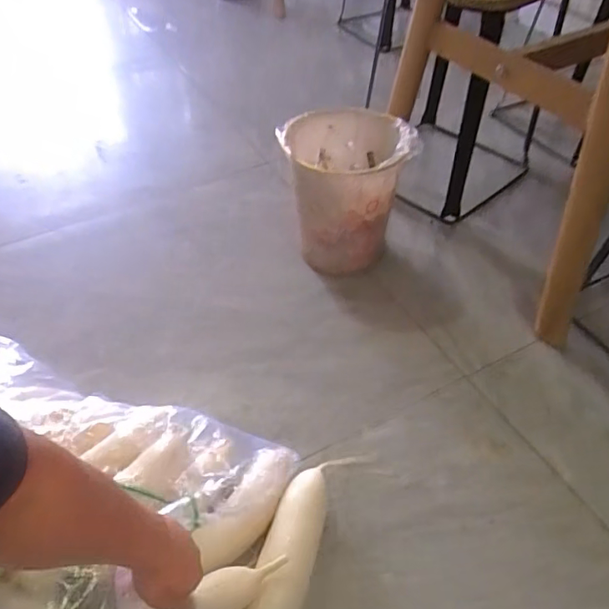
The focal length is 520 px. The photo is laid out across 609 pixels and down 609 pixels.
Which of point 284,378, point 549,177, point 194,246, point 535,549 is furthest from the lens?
point 549,177

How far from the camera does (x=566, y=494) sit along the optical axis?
31.11 inches

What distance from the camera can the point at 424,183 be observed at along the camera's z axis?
1265 mm

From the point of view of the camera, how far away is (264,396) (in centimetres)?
91.6

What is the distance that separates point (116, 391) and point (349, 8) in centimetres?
181.8

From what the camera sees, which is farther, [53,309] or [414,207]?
[414,207]

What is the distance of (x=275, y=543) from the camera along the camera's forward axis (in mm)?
687

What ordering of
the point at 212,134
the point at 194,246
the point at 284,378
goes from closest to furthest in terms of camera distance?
the point at 284,378 < the point at 194,246 < the point at 212,134

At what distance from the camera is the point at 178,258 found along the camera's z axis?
3.837ft

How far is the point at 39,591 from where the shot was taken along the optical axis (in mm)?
616

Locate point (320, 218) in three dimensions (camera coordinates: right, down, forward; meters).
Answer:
(0.030, -0.167, 1.020)

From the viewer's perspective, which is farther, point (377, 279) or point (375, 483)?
point (377, 279)

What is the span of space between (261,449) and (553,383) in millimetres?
516

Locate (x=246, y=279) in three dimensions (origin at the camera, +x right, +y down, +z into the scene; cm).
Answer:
(-12.6, -5.4, 111.7)

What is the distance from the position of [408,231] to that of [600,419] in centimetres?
54.9

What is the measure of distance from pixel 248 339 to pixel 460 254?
516 millimetres

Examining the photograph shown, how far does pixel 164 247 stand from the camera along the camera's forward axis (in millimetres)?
1187

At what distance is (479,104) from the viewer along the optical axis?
106.4cm

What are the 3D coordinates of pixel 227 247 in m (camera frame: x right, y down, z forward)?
(-0.177, -0.130, 1.196)

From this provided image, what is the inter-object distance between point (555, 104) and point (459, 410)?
0.61 meters

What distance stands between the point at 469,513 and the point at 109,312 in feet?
2.52

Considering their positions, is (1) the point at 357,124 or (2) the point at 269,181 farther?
(2) the point at 269,181

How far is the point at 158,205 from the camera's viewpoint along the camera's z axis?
4.141 ft
